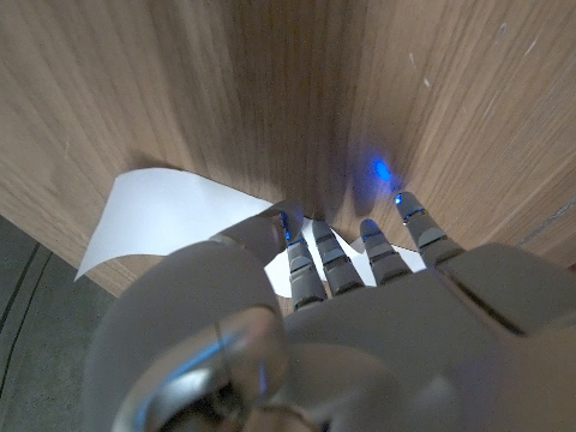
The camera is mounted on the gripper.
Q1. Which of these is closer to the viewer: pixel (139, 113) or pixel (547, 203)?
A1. Pixel (139, 113).

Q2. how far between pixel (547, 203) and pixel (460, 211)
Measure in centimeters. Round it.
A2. 12 cm.

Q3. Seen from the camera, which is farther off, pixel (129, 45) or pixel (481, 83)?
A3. Pixel (481, 83).

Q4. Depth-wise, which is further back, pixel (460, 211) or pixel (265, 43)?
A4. Pixel (460, 211).

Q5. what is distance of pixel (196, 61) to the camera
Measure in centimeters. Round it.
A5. 11 cm.

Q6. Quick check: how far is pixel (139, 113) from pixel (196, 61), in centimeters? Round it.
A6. 3 cm.

